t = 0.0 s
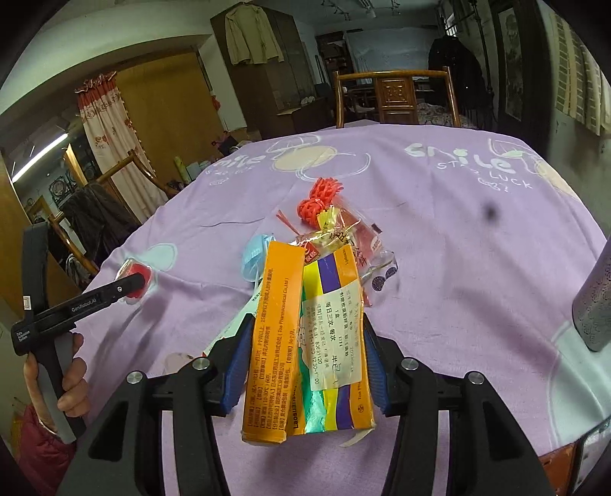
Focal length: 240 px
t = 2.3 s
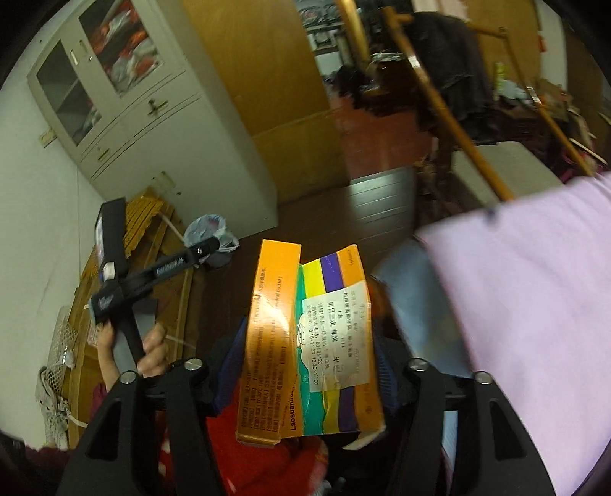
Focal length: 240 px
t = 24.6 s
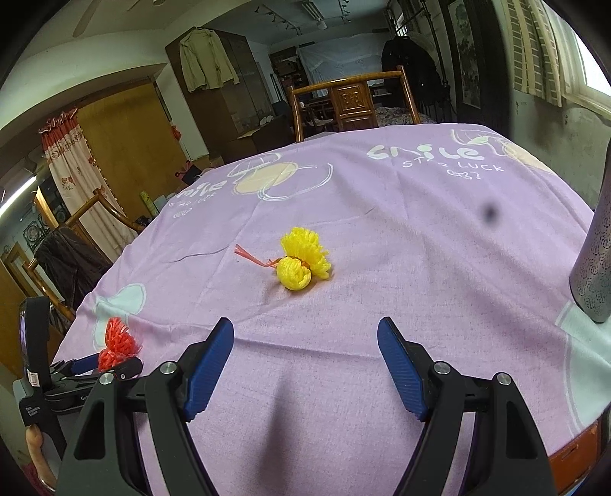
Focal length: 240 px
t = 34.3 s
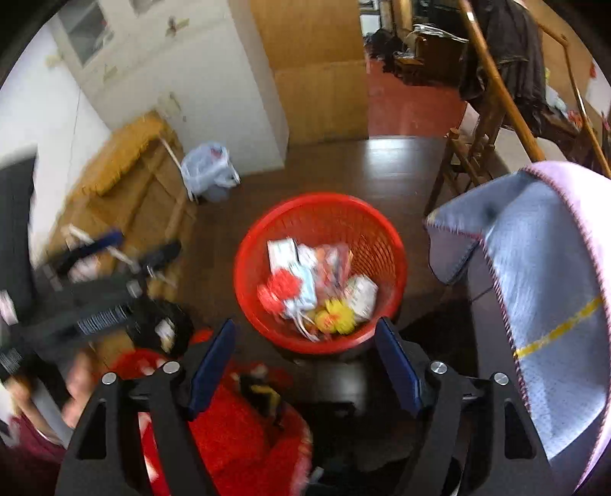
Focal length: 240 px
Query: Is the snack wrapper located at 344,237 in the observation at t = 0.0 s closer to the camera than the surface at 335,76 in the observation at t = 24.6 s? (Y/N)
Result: Y
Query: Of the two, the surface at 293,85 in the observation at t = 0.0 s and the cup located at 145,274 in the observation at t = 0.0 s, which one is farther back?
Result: surface at 293,85 in the observation at t = 0.0 s
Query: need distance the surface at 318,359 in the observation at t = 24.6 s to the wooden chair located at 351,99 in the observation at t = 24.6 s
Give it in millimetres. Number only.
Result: 1092
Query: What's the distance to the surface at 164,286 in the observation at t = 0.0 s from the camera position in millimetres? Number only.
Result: 281
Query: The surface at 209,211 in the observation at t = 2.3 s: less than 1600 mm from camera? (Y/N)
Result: Y
